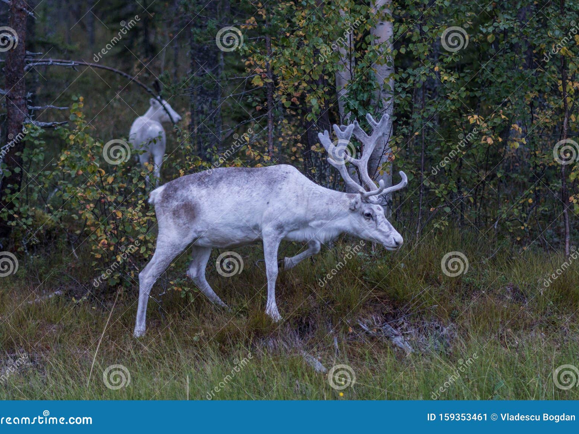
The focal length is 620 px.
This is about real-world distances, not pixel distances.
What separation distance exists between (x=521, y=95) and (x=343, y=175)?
322 centimetres

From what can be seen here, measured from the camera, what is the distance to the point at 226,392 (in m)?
5.68

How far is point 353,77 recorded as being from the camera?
8.50m

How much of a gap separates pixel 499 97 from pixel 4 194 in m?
7.40

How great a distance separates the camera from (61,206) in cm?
1017

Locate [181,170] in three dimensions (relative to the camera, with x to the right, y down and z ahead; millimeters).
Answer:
(-1418, -613, 8140)

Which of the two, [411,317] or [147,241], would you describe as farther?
[147,241]

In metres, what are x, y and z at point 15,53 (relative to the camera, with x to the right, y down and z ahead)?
(-4.00, -2.38, 9.06)

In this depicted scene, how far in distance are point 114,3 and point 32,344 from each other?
46.8 ft

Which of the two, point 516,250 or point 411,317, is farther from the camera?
point 516,250

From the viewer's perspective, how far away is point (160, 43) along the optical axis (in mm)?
20445

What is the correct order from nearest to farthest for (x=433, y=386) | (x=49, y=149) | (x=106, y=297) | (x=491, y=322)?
(x=433, y=386), (x=491, y=322), (x=106, y=297), (x=49, y=149)

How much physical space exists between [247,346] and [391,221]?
3.24 m

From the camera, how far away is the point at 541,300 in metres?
7.28

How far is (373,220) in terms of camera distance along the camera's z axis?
6.98 metres

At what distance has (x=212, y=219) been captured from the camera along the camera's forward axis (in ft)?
22.8

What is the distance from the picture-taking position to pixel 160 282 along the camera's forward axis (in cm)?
815

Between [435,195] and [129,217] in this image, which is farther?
[435,195]

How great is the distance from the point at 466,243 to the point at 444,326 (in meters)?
1.85

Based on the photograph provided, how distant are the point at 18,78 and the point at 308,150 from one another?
4.37 metres

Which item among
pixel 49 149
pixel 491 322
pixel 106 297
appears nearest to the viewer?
pixel 491 322

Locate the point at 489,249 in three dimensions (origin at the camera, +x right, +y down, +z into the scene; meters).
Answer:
(2.73, 0.45, 8.53)

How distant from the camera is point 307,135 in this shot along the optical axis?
9.72 m
